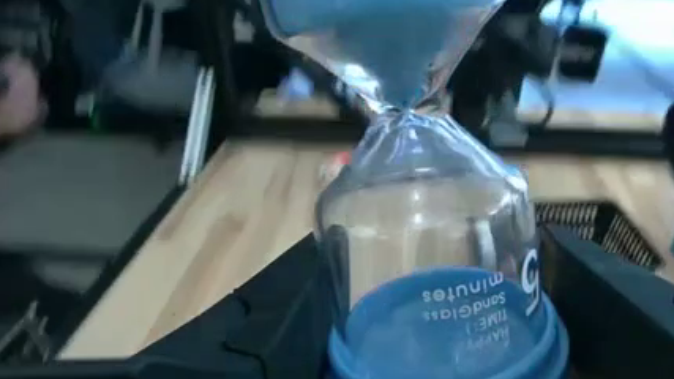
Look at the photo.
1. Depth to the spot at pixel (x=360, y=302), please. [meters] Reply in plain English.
The depth is 0.084 meters.
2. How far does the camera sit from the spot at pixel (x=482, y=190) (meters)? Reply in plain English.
Roughly 0.080 meters from the viewpoint.
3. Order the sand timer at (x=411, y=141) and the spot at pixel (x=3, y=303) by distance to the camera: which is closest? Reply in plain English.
The sand timer at (x=411, y=141).
